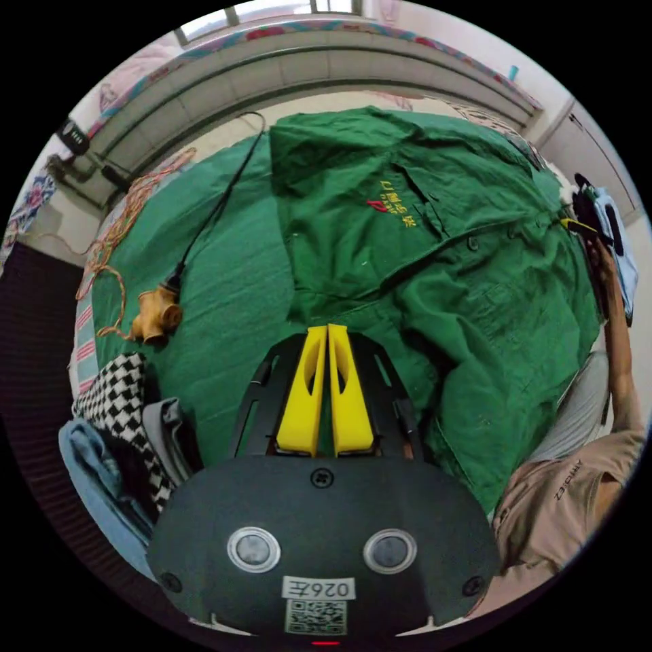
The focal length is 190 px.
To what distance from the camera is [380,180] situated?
22.8 cm

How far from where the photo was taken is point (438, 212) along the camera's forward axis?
0.23 m

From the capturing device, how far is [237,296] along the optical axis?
24.0cm

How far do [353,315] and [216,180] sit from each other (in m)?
0.34

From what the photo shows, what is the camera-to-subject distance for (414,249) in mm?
225

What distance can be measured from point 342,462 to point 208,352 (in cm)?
25.5

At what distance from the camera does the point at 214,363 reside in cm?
23.5

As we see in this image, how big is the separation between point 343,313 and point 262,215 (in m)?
0.20

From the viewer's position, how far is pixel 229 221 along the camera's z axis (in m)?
0.26

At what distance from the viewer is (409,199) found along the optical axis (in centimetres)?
23.4

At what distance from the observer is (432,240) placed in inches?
8.91

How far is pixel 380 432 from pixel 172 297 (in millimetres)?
326

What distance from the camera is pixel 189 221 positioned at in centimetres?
25.0

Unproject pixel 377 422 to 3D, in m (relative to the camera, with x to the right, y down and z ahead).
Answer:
(0.019, 0.035, 0.068)

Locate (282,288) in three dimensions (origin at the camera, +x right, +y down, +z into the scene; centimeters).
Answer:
(-6.0, -5.6, 23.6)

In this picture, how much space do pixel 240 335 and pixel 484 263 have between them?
1.207ft

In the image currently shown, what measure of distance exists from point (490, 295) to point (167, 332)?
49.8 cm

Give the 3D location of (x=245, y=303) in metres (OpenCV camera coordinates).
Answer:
(-0.111, -0.037, 0.238)
